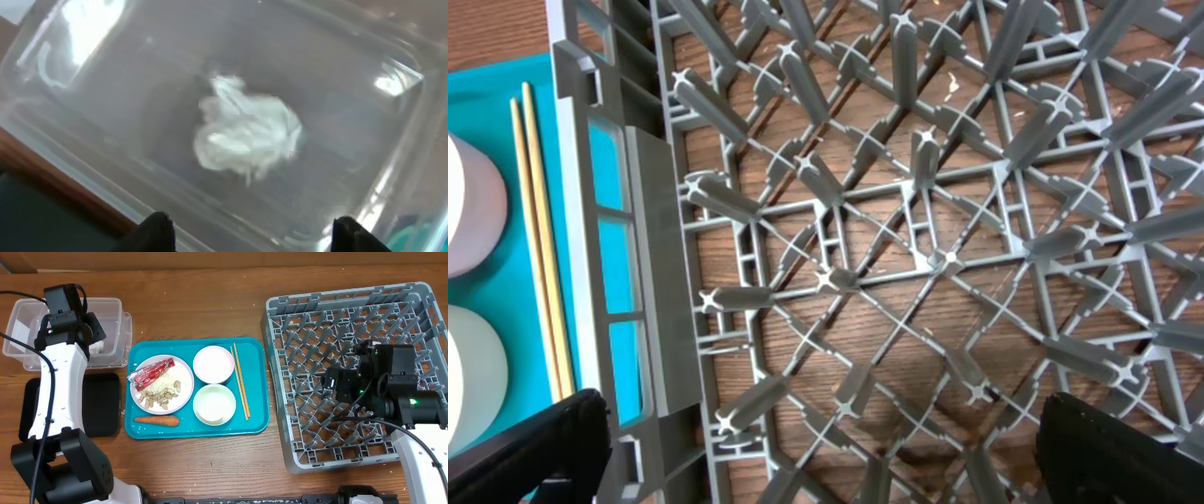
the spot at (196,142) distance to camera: 0.269 m
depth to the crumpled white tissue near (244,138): 0.255 m
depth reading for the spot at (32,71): 0.316 m
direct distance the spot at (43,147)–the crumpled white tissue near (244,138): 0.163 m
